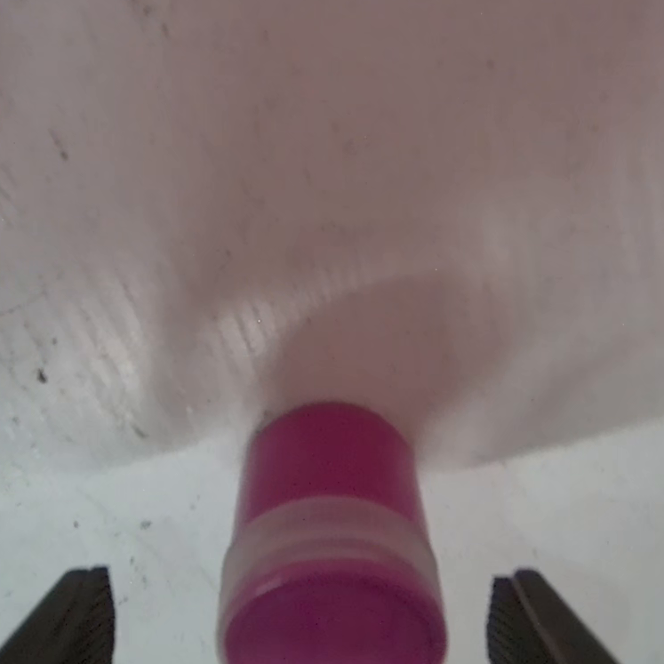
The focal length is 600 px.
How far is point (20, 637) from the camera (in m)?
0.078
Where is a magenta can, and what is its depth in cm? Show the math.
Pixel: (333, 639)
Endpoints: (222, 579), (430, 549)
Size in the image = √((430 - 222)² + (579 - 549)²) = 210 px
Actual size ≈ 3.1 cm
Distance = focal length × actual size / size in the image = 600 × 3.1 / 210 = 8.9 cm
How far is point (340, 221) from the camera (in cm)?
9.5
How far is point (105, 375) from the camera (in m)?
0.107
